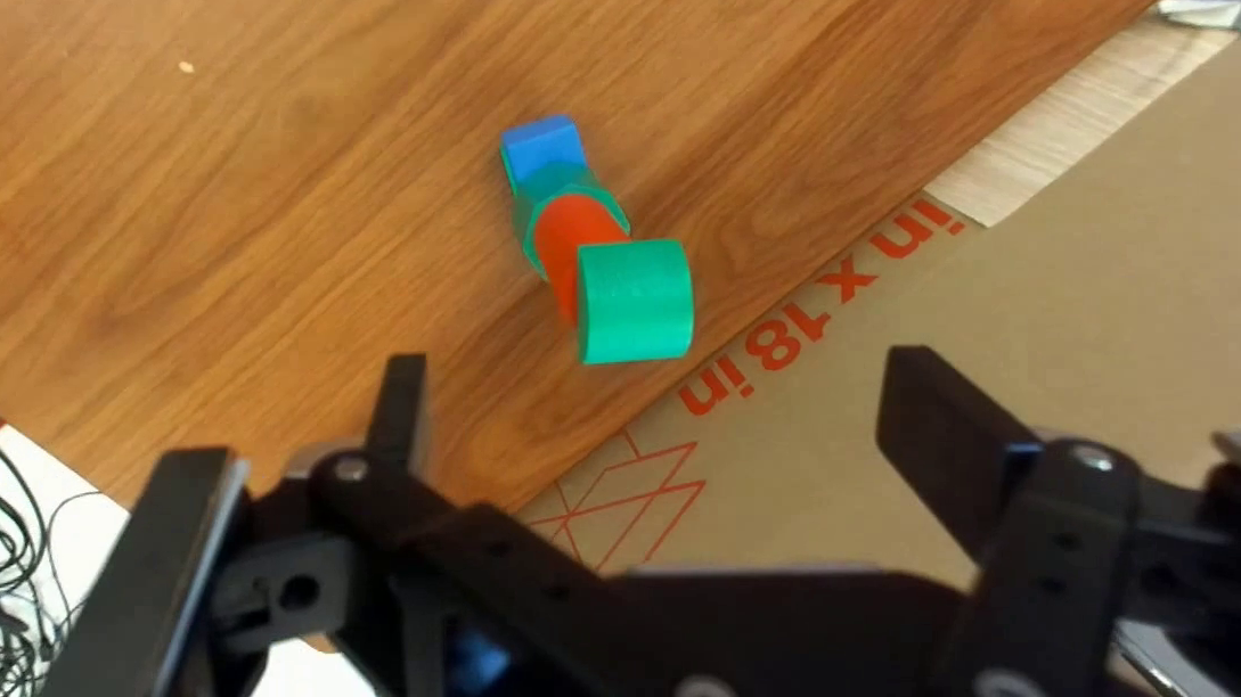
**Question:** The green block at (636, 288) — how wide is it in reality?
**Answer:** 0.03 metres

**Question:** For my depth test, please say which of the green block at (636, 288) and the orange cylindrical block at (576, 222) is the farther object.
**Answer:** the orange cylindrical block

